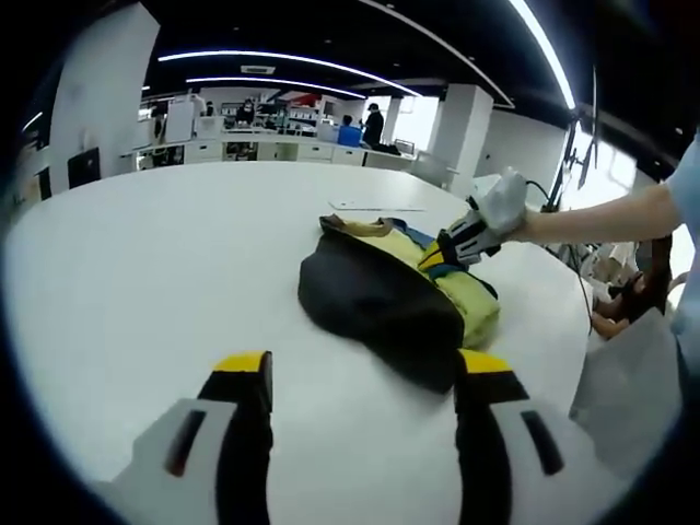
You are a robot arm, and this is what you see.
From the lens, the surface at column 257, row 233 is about 35 centimeters away.
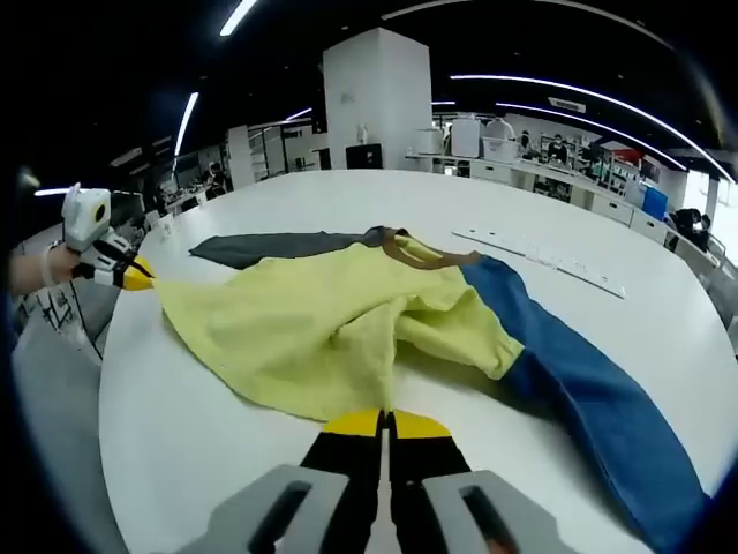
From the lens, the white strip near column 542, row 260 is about 29 centimeters away.
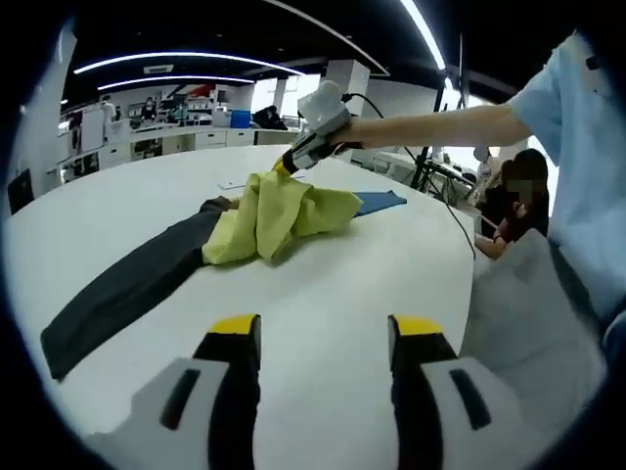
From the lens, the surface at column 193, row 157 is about 72 centimeters away.
